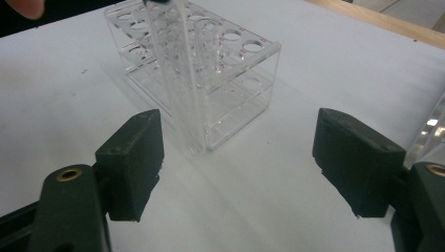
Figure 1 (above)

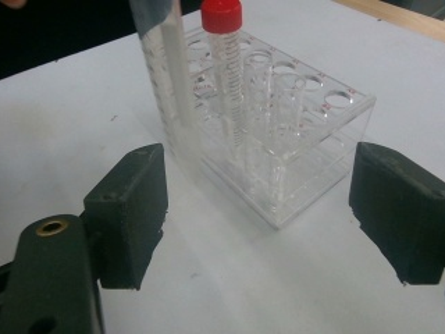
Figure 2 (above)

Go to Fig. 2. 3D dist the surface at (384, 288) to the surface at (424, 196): 137 millimeters
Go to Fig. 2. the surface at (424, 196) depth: 68 millimeters
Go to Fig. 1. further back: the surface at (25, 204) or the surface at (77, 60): The surface at (77, 60)
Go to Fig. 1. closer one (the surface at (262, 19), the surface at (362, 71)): The surface at (362, 71)
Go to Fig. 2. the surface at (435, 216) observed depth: 67 millimeters
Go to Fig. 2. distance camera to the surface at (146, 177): 86 millimeters
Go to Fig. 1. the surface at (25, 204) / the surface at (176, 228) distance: 119 millimeters
